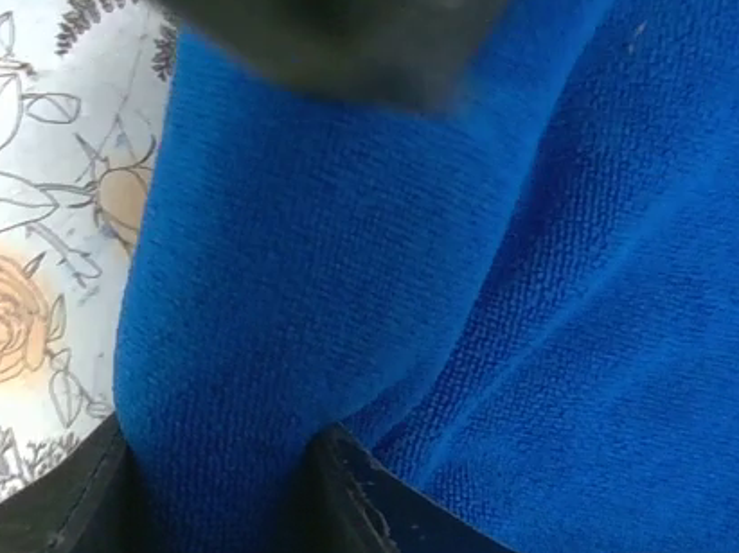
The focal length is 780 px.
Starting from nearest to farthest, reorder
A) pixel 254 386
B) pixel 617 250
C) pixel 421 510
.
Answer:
pixel 421 510 < pixel 254 386 < pixel 617 250

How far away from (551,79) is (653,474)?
88 millimetres

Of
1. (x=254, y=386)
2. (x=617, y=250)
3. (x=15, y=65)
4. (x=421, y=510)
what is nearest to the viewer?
(x=421, y=510)

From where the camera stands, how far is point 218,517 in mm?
117

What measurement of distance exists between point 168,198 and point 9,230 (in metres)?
0.051

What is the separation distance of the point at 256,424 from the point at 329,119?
46 millimetres

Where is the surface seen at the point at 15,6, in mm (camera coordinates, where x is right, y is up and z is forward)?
(-65, 50, 138)

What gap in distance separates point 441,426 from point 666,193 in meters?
0.062

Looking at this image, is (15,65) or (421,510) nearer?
(421,510)

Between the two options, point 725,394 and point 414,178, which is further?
point 725,394

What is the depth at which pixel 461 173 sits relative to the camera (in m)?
0.122

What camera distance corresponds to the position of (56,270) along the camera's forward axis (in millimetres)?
148

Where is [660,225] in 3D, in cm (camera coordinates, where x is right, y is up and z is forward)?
(5.5, 1.0, 16.4)

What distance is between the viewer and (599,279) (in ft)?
0.529

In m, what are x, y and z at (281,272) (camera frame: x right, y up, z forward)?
(-0.013, 0.001, 0.113)

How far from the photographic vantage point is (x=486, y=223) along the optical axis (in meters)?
0.129

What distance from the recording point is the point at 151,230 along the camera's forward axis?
0.115m

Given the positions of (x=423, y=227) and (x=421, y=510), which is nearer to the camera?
(x=421, y=510)

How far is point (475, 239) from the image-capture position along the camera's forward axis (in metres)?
0.128

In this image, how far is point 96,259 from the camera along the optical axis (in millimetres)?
150

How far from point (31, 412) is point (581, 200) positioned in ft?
0.381

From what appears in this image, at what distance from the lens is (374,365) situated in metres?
0.123
